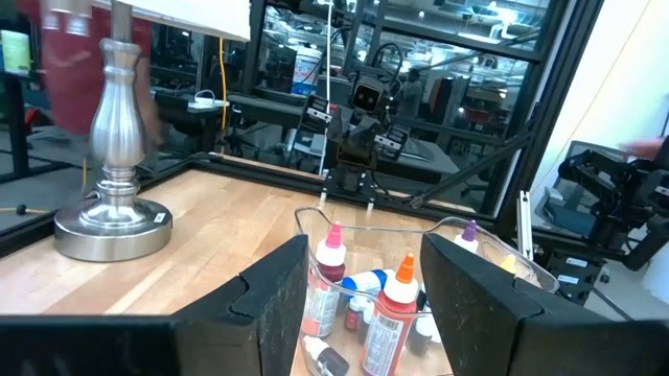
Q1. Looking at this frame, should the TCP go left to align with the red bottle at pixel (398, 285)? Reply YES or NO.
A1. NO.

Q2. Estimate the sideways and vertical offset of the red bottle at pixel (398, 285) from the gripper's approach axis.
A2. 0.041 meters right, then 0.114 meters down.

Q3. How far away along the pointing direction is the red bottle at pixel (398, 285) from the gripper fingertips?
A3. About 0.143 meters.

